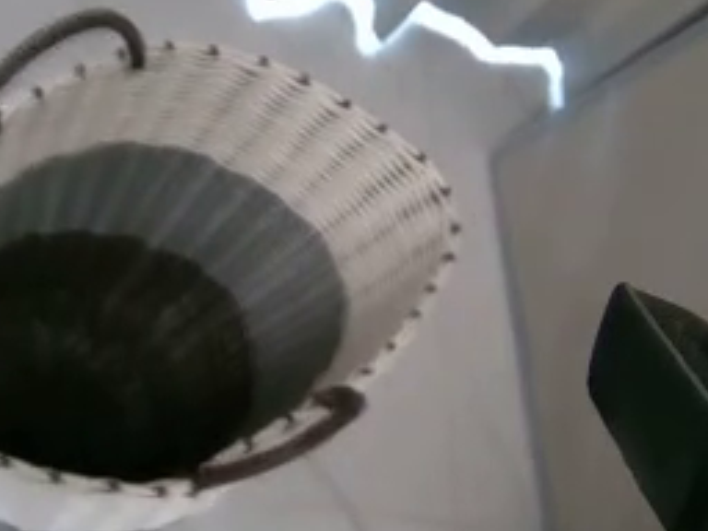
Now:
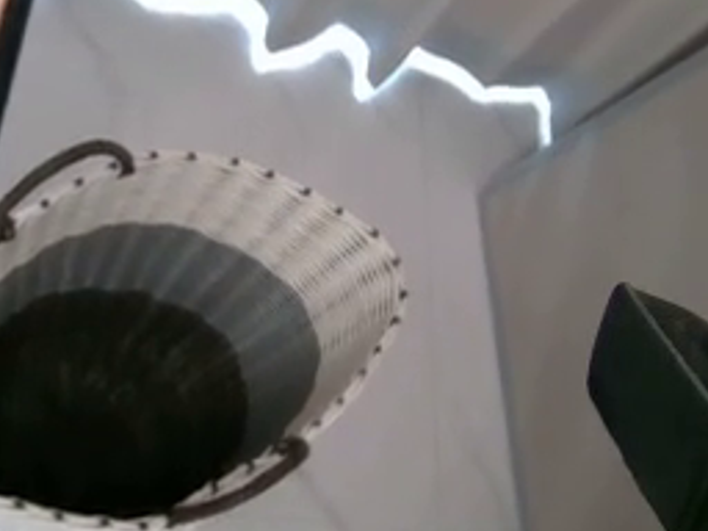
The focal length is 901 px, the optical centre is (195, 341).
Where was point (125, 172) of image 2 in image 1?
[134, 66]
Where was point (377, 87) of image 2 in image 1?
[382, 40]
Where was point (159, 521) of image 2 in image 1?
[181, 486]
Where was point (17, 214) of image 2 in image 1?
[3, 103]
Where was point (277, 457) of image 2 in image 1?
[323, 411]
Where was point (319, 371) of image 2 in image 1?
[347, 324]
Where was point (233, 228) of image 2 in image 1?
[251, 152]
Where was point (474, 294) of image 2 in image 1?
[485, 264]
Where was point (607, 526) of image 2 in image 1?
[641, 512]
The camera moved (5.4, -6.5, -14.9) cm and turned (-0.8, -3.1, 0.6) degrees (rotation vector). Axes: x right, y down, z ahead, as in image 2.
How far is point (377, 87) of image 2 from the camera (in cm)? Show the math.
In image 1: (382, 40)
Lens distortion: small
Without the rotation = (382, 40) rotated by (0.8, 3.1, -0.6) degrees = (431, 20)
Disparity in y = 20 − 87 = -67 px
Pixels from centre = 20 − 341 = -321 px
Depth = (focal length × move down − pixels from centre × move ahead) ÷ disparity = (901 × (-6.5) − (-321) × (-14.9)) ÷ (-67) = (-5856.5 − 4782.9) ÷ (-67) = -10639.4 ÷ (-67) = 158.8 cm
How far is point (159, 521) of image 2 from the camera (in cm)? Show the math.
In image 1: (181, 486)
Lens distortion: small
Without the rotation = (181, 486) rotated by (0.8, 3.1, -0.6) degrees = (231, 473)
Disparity in x = 231 − 159 = 72 px
Pixels from centre = 231 − 195 = 36 px
Depth = (focal length × move right − pixels from centre × move ahead) ÷ disparity = (901 × 5.4 − 36 × (-14.9)) ÷ 72 = (4865.4 − (-536.4)) ÷ 72 = 5401.8 ÷ 72 = 75.0 cm
